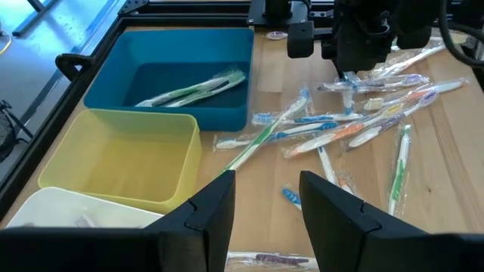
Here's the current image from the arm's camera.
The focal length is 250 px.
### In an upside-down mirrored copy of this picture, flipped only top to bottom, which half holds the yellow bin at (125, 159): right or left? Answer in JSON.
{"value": "left"}

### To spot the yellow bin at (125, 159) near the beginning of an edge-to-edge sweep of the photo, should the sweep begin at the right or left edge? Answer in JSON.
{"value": "left"}

